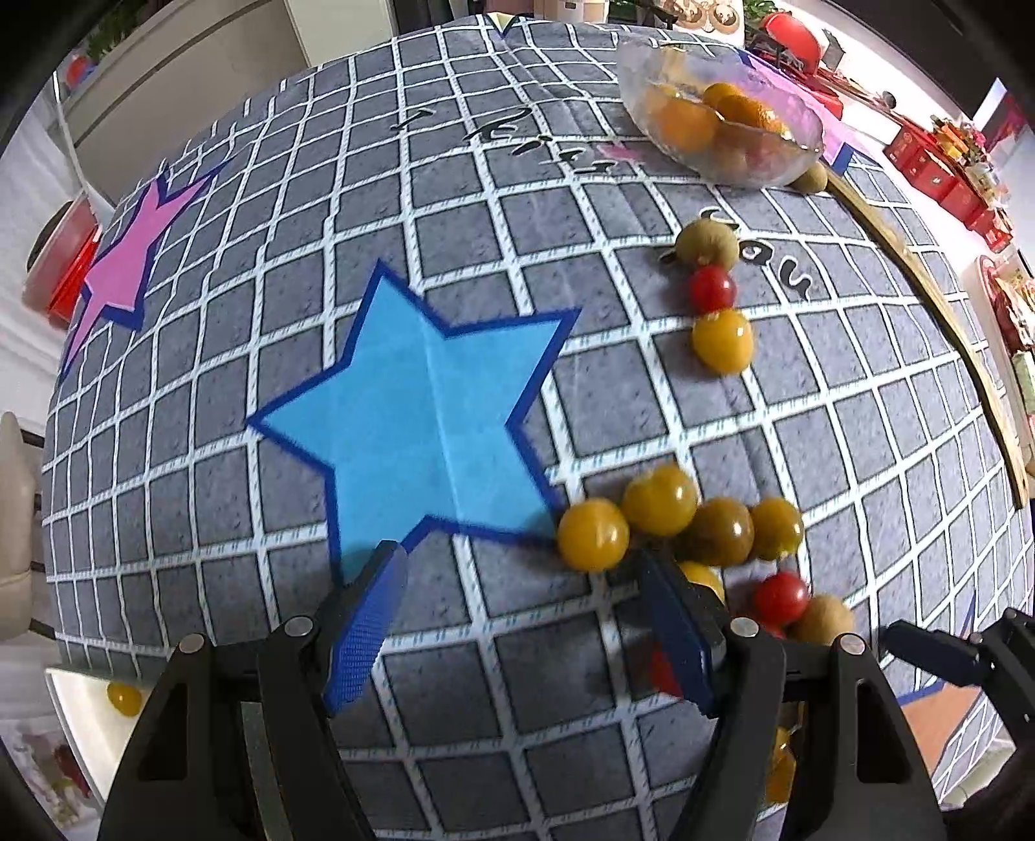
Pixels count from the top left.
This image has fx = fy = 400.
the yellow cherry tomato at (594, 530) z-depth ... 11 centimeters
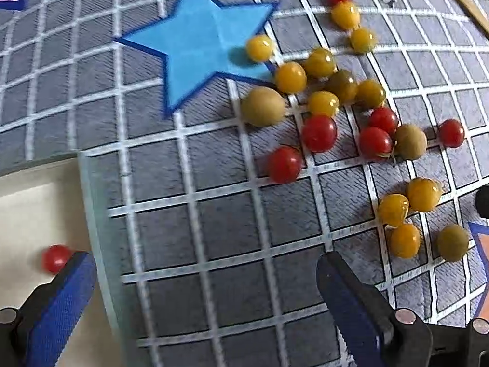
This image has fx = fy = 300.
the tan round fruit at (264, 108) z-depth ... 17 centimeters
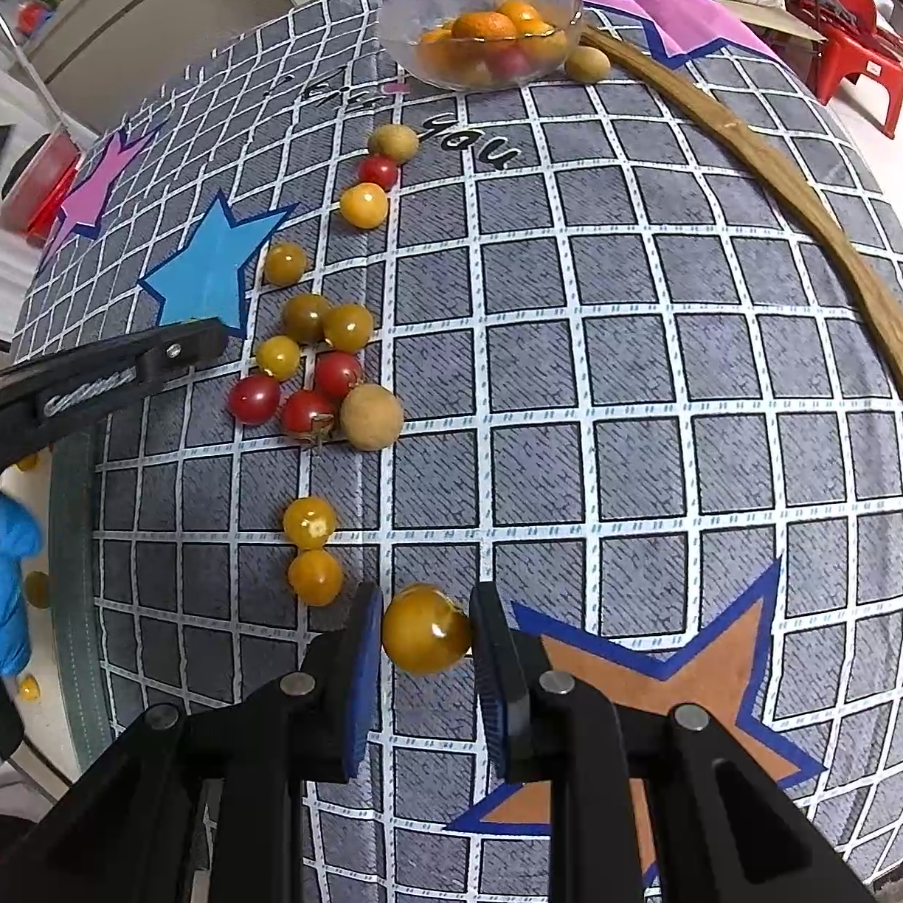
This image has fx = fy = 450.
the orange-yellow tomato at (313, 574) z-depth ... 17 centimeters
